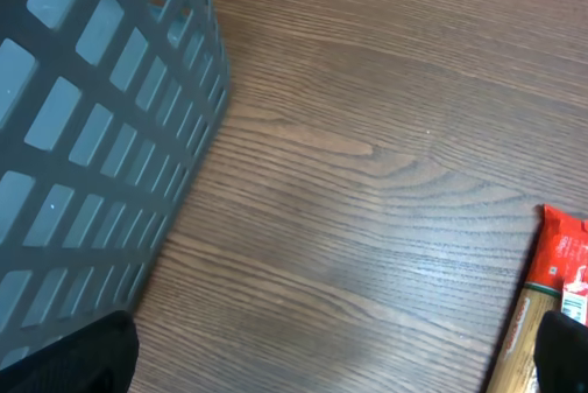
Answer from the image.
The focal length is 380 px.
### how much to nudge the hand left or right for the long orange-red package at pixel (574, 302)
right 17 cm

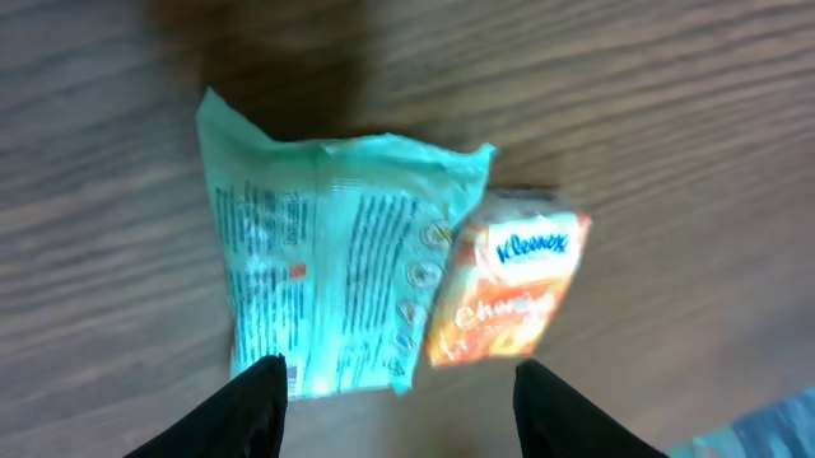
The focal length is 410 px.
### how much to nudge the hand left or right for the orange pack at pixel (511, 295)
right 4 cm

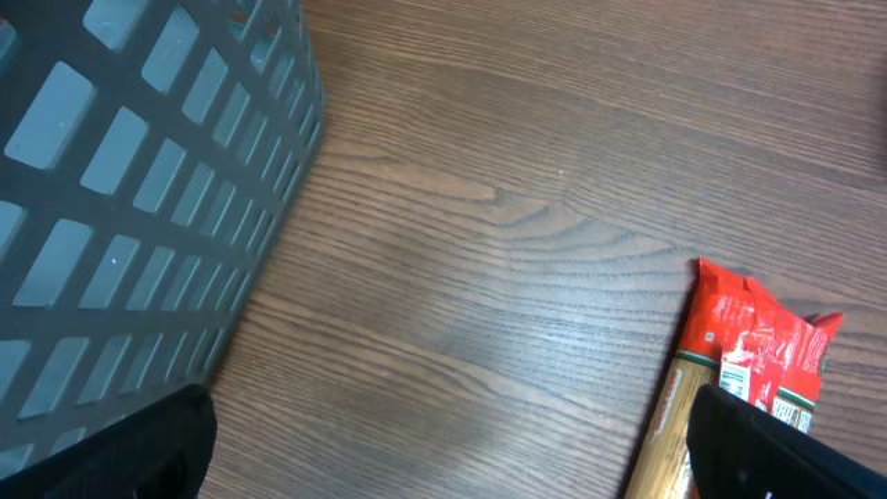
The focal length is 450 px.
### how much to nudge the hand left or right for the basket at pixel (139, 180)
left 10 cm

